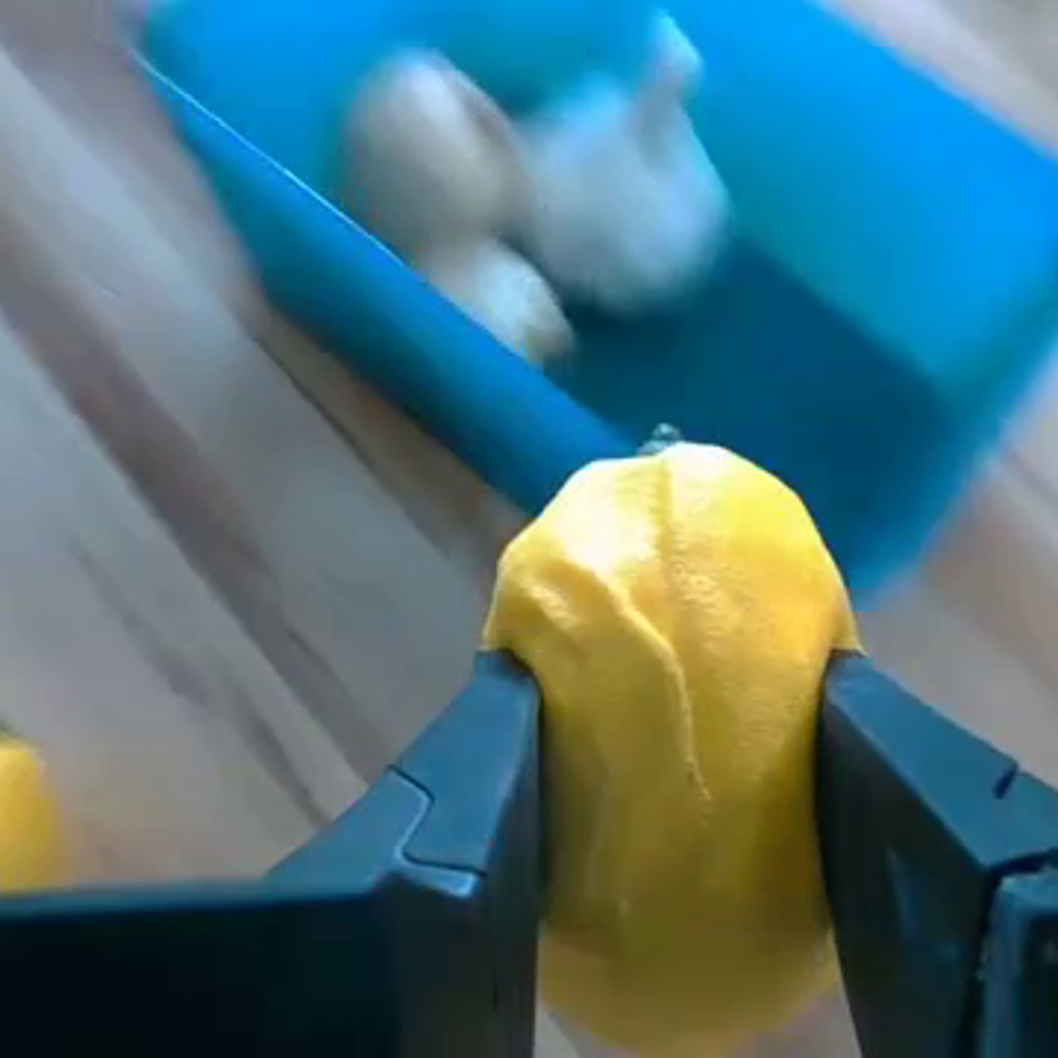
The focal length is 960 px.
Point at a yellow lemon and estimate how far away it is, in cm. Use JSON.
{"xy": [671, 615], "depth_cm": 9.1}
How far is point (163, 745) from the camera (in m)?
0.194
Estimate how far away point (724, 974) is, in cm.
8.9
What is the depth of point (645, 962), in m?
0.088
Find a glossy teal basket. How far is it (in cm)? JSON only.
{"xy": [927, 251], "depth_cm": 24.1}
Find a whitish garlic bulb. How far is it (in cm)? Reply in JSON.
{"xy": [430, 142], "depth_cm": 20.5}
